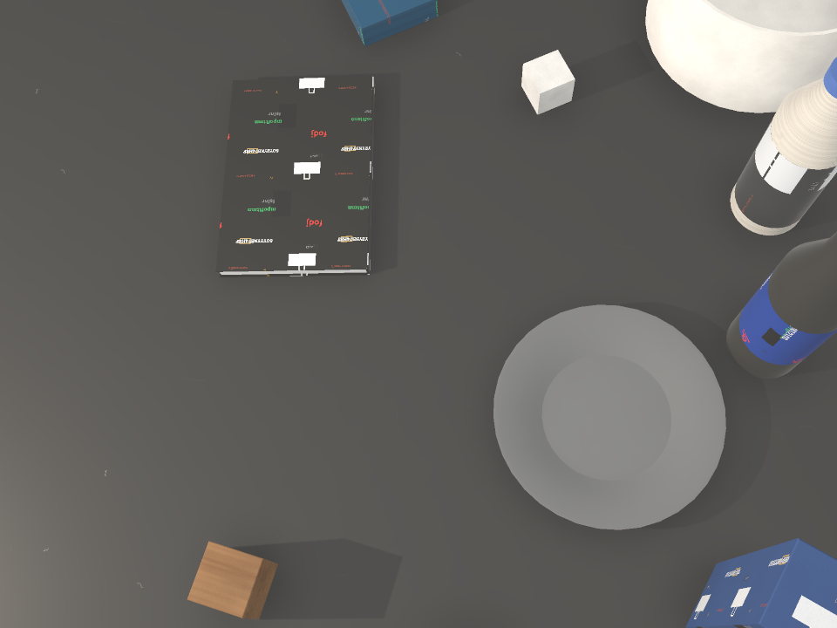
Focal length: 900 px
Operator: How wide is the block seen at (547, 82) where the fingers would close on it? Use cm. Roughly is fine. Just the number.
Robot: 4
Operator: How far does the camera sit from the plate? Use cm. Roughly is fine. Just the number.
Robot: 73
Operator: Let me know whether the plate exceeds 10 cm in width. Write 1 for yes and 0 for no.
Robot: 1
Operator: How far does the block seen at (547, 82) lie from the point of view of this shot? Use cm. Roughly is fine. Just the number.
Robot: 80
